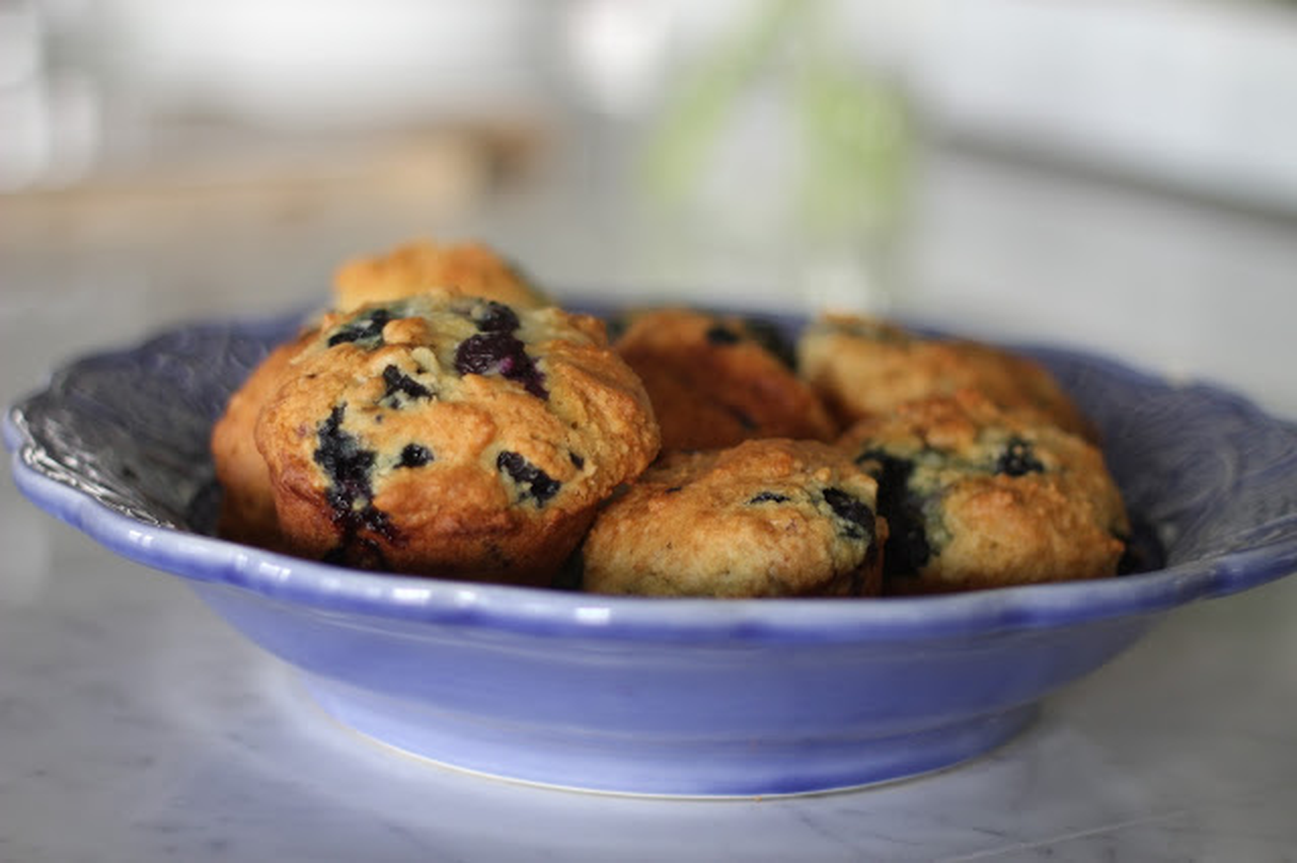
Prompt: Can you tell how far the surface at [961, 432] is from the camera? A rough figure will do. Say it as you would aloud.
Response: fifty-one centimetres

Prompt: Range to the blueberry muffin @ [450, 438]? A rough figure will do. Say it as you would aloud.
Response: forty-seven centimetres

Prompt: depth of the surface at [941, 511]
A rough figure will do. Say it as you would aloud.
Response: fifty centimetres

